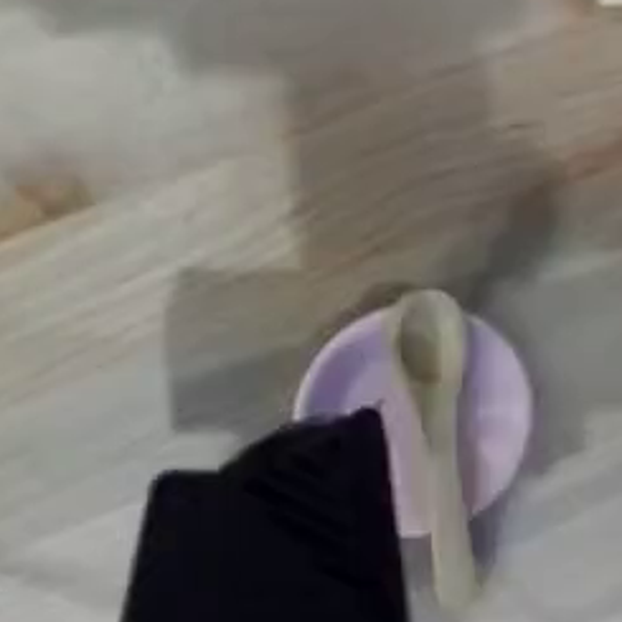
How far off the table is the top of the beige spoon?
1.9cm
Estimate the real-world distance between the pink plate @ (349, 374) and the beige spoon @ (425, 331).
2.8cm
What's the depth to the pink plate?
29.2cm
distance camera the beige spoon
28.3cm
